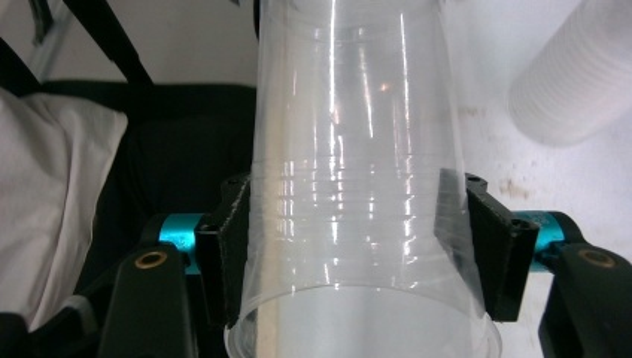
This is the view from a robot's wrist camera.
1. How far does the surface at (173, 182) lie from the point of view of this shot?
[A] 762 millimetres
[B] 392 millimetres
B
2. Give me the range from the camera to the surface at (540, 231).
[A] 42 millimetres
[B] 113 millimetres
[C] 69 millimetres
C
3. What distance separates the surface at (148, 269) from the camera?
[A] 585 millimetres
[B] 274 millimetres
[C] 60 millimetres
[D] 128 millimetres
C
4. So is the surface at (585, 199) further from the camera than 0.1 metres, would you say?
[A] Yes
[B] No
A
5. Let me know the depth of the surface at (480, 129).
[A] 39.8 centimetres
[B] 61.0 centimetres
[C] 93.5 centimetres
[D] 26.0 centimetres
D
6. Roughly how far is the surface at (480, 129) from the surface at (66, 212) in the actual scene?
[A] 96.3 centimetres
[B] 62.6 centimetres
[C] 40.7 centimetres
C
